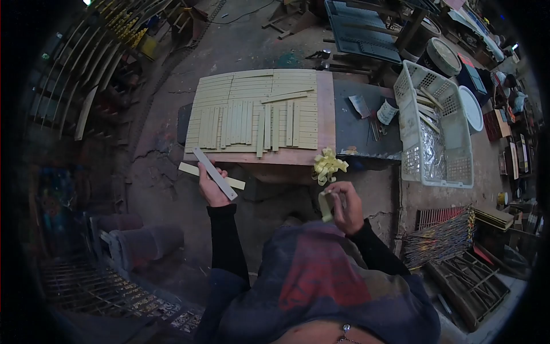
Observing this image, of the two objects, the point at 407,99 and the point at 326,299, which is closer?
the point at 326,299

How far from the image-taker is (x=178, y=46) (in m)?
1.874

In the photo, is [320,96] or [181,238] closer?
[320,96]

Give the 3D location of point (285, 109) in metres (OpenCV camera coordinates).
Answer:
(0.019, -0.228, 0.629)

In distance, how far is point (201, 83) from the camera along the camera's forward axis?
694mm

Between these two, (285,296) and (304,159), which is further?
(304,159)

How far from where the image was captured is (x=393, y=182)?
1296 millimetres

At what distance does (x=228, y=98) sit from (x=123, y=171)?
2.431 m

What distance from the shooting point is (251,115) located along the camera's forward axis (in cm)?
63.7

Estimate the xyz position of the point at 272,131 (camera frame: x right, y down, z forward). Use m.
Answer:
(-0.027, -0.142, 0.623)

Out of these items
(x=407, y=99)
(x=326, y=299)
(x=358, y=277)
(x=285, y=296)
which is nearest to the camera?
(x=326, y=299)

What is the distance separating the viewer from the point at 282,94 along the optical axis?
0.636m

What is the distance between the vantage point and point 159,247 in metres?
1.219

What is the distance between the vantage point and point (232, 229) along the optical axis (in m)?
0.385

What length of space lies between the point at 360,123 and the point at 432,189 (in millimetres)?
1379

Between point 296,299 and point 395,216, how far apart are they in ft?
4.813

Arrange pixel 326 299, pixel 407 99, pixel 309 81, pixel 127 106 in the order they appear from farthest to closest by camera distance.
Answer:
pixel 127 106 > pixel 309 81 > pixel 407 99 > pixel 326 299

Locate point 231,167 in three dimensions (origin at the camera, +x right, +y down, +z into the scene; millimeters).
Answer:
(-424, -35, 1500)

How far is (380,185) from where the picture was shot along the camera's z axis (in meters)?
1.313

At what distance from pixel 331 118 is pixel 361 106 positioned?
142mm

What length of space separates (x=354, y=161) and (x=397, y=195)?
54.6 centimetres

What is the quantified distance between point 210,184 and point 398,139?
27.27 inches

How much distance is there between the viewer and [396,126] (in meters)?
0.592
